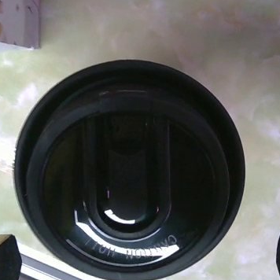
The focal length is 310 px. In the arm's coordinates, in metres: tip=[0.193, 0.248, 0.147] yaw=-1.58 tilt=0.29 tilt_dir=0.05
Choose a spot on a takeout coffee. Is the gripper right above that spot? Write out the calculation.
Takeout coffee: pixel (129, 180)
Going straight down, the gripper lands at: (149, 224)
Error right in the image: about -0.006 m
Error up in the image: about 0.016 m
Image right, in the arm's axes = (cos(yaw), sin(yaw)) = (cos(-1.58), sin(-1.58)) = (-0.009, -1.000)
Image up, in the arm's axes = (-sin(yaw), cos(yaw)) = (1.000, -0.009)
Move = error right * image right + error up * image up = -0.006 * (-0.009, -1.000) + 0.016 * (1.000, -0.009) = (0.016, 0.006) m
New position = tip + move = (0.193, 0.248) + (0.016, 0.006) = (0.209, 0.254) m
Length of the move = sqrt(0.016^2 + 0.006^2) = 0.017 m
Lined up (within 0.02 m)? 0.017 < 0.02, so yes
